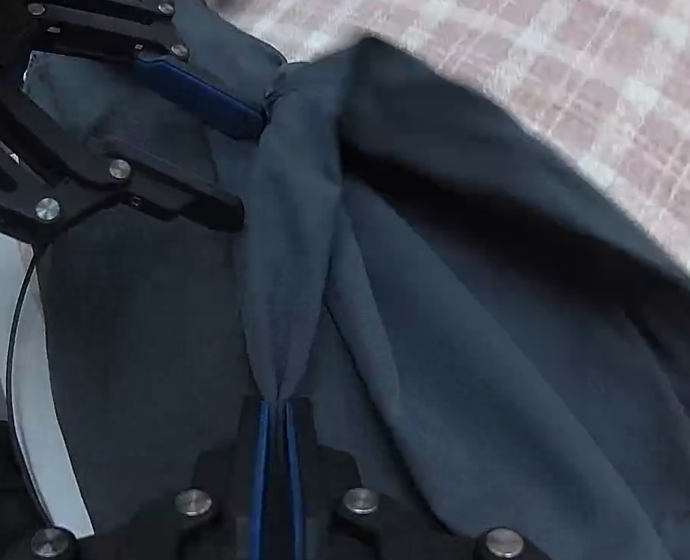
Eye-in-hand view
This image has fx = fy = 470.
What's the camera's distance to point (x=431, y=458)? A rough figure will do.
Approximately 14 cm

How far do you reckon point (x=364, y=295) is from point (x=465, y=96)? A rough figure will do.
Approximately 9 cm

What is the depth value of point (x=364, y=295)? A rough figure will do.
Approximately 16 cm

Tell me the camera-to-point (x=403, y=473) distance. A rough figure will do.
Approximately 14 cm

